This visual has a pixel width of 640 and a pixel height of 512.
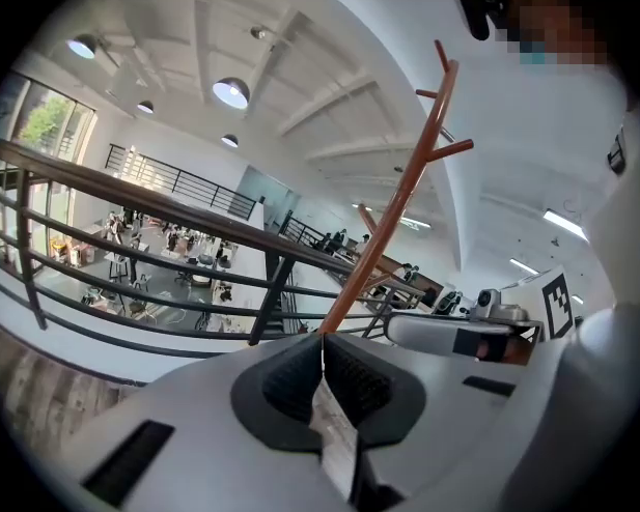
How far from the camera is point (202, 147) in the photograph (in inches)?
152.51

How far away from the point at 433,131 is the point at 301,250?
68.5 cm

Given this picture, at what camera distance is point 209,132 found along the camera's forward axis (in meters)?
3.631

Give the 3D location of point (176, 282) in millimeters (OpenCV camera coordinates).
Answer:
(-5039, 923, 4370)

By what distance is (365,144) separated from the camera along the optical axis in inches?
143.40

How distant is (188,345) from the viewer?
0.711 meters

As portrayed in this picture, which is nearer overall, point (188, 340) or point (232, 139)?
point (188, 340)

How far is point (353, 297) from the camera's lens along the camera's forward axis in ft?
0.917

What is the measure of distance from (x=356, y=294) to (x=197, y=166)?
639.7 centimetres

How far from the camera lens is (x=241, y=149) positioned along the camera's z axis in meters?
4.551

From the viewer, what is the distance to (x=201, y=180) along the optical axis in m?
4.364

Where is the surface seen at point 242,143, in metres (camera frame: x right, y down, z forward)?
(-2.697, -3.909, 4.443)

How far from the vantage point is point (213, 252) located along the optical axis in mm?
5440

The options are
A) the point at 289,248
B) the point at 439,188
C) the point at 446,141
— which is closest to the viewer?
the point at 289,248

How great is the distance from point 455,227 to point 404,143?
85.27 inches

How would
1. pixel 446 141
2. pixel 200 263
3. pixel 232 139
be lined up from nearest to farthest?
pixel 446 141 → pixel 232 139 → pixel 200 263

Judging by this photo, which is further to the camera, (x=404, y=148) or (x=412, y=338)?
(x=404, y=148)

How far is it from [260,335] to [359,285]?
2.706ft

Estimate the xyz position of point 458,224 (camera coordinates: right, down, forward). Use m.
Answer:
(2.483, -0.573, 2.234)

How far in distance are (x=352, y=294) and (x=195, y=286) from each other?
658.1 centimetres

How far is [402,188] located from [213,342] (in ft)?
4.187

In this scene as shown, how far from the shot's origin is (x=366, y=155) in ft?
13.626

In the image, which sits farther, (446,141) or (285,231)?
(285,231)
